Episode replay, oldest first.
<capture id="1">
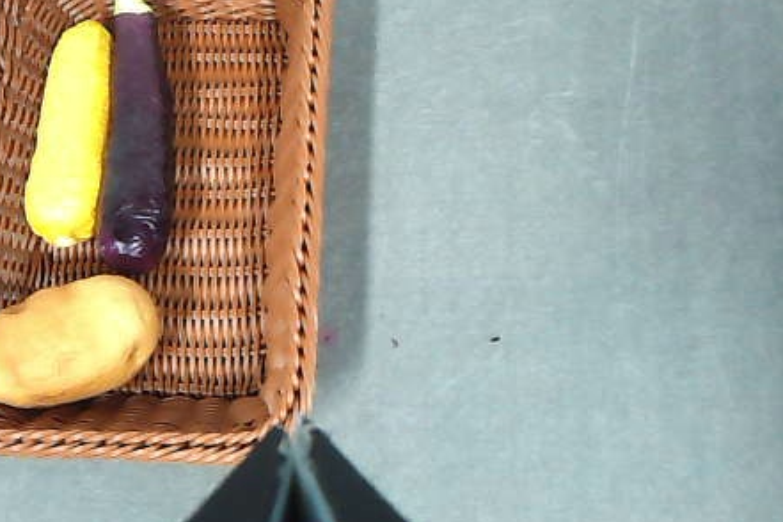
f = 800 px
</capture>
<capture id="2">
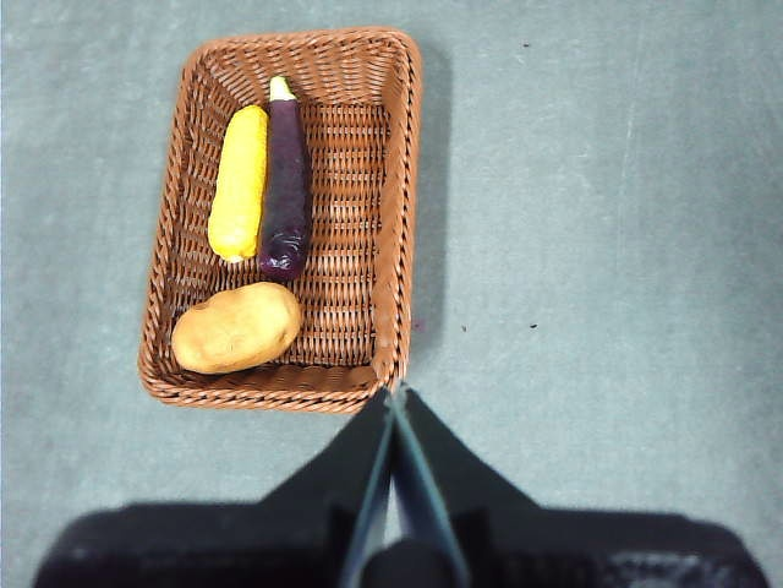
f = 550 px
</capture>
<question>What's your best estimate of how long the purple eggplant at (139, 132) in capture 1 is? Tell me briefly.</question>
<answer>Best guess, 150 mm.</answer>
